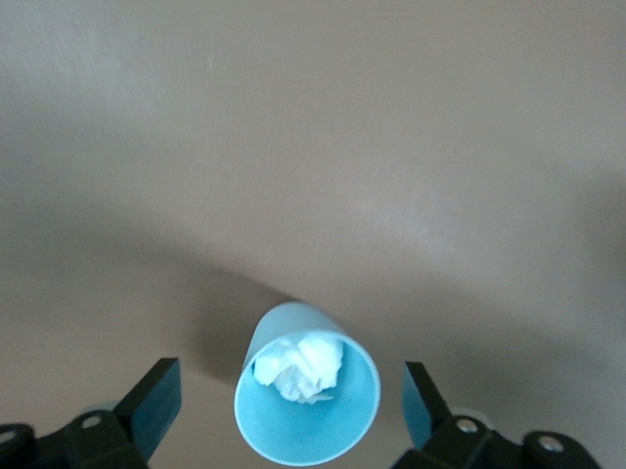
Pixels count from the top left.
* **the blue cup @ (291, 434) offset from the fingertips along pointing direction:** 0.048 m
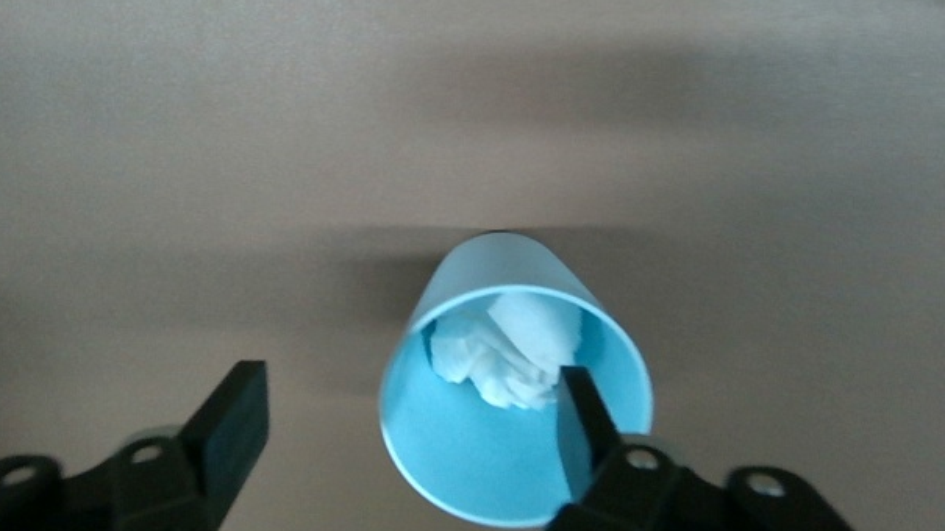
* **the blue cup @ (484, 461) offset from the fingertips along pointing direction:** 0.033 m
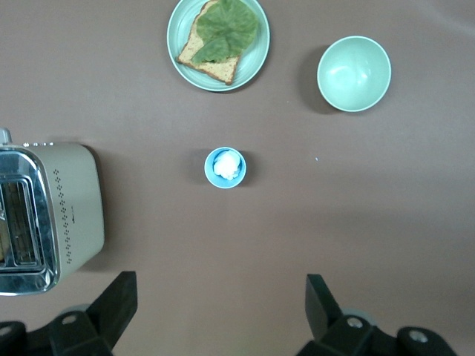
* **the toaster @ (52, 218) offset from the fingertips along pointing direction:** 0.295 m
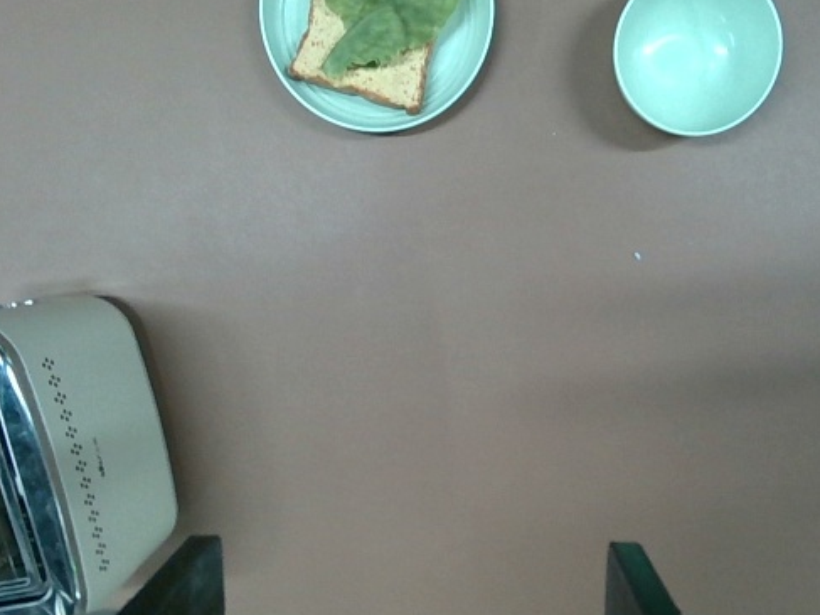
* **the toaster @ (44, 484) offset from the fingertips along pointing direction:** 0.279 m
